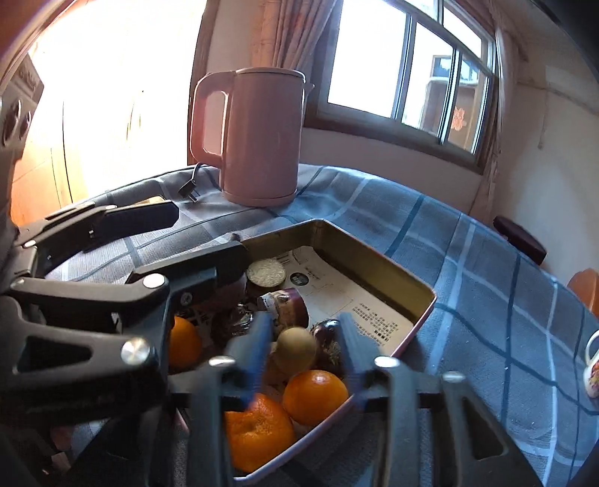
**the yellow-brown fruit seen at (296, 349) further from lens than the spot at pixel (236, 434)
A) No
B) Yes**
B

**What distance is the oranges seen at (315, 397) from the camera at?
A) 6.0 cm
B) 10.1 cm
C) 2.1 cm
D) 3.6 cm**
B

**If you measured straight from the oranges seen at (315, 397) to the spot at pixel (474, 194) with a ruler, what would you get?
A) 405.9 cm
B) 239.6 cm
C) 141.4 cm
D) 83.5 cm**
B

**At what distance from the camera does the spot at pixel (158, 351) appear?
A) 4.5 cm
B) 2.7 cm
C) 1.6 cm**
A

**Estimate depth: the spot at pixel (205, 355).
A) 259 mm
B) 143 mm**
B

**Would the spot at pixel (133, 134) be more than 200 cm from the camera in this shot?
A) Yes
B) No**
B

